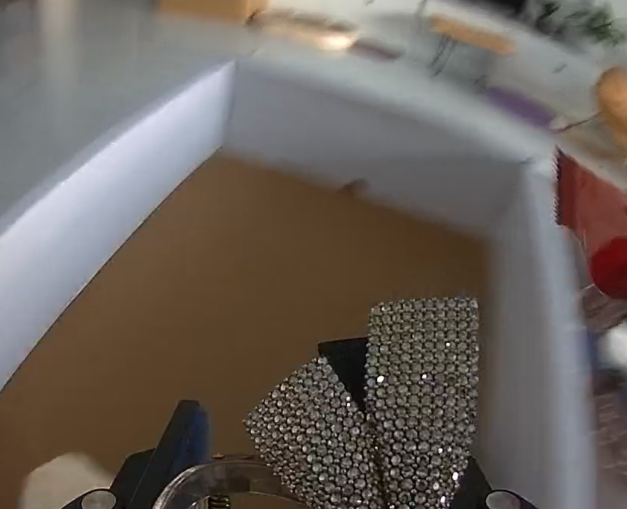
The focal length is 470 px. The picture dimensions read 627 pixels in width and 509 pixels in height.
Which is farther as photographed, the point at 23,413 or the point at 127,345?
the point at 127,345

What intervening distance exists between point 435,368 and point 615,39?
10.692 ft

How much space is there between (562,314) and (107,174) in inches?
11.77

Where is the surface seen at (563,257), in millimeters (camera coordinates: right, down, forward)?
(167, -1, 281)

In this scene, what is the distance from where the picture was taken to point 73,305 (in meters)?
0.29

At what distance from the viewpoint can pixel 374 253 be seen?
1.312ft

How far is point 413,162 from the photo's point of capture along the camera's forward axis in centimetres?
42.2

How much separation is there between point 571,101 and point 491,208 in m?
2.70

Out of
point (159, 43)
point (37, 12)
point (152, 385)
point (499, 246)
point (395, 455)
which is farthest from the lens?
point (37, 12)

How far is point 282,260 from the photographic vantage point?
1.214 feet

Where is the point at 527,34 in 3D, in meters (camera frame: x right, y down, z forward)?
(1.286, -1.341, 2.379)

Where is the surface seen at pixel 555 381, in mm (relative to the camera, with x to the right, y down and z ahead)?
(119, 60, 202)

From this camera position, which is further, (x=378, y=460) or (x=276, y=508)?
(x=276, y=508)

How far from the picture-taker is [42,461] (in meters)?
0.21

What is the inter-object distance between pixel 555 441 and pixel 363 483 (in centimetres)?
15.0

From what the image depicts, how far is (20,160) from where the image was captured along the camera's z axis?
1371mm

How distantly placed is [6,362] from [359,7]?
293.7cm

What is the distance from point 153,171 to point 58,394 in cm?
19.2

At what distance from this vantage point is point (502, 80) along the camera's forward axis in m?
2.59

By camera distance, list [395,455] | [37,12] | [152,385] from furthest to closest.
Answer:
[37,12] → [152,385] → [395,455]

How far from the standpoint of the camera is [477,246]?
43.4cm

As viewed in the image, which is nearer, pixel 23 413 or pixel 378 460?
pixel 378 460

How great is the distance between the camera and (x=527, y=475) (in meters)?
0.19
